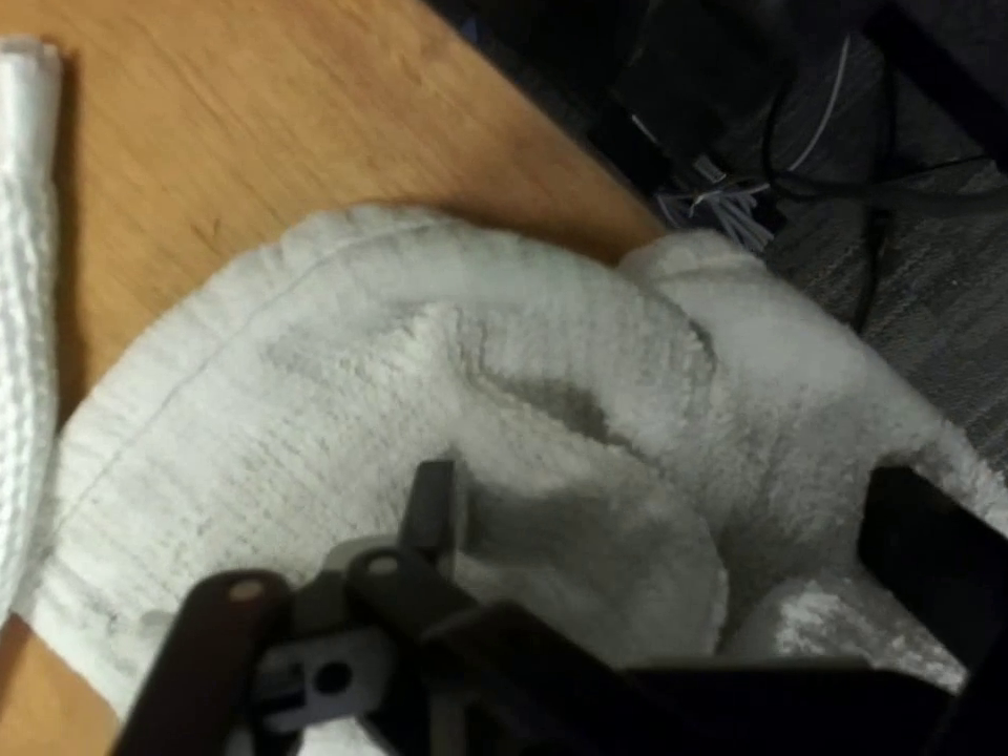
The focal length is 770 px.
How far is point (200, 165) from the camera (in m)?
0.160
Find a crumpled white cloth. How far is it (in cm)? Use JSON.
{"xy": [263, 399], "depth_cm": 16.4}
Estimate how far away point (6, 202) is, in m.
0.161
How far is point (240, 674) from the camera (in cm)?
9.1
